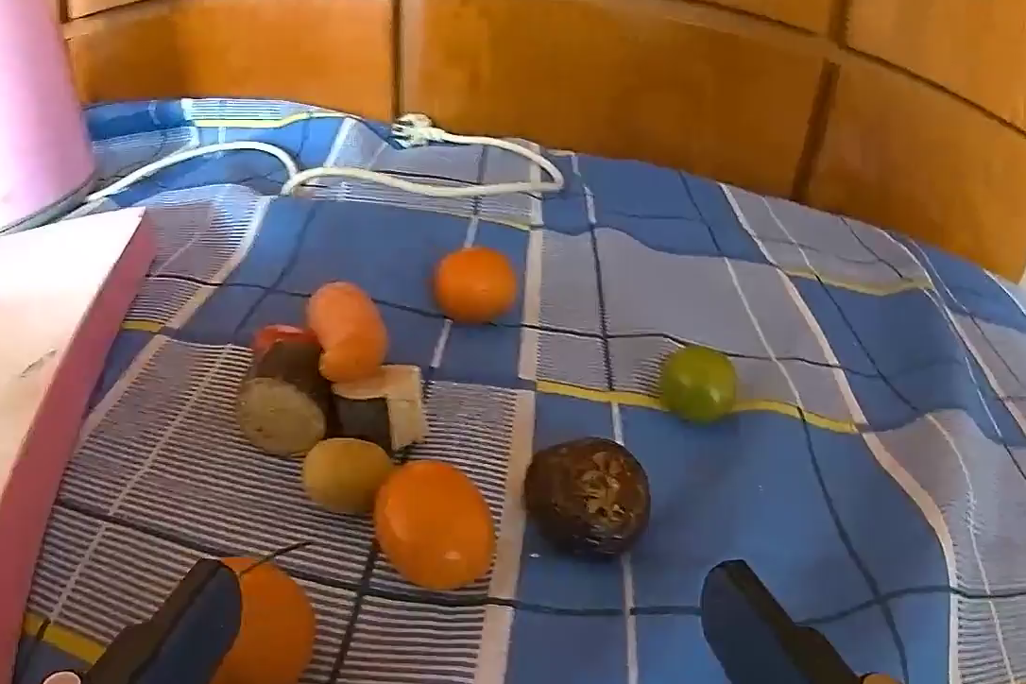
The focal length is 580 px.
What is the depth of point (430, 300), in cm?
29.0
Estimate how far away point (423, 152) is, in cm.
43.1
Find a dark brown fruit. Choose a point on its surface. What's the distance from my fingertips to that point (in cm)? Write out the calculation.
Where the fingertips would meet: pixel (473, 552), depth ≈ 12.9 cm
Dark brown fruit: pixel (587, 497), depth ≈ 17.3 cm
Forward = object depth - fingertip depth = 17.3 - 12.9 = 4.4 cm
Right of the fingertips ≈ 3.5 cm
Down from the fingertips ≈ -0.5 cm
Total distance = sqrt(forward^2 + right^2 + down^2) = sqrt(4.4^2 + 3.5^2 + (-0.5)^2) = 5.6 cm
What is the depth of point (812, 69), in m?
0.403
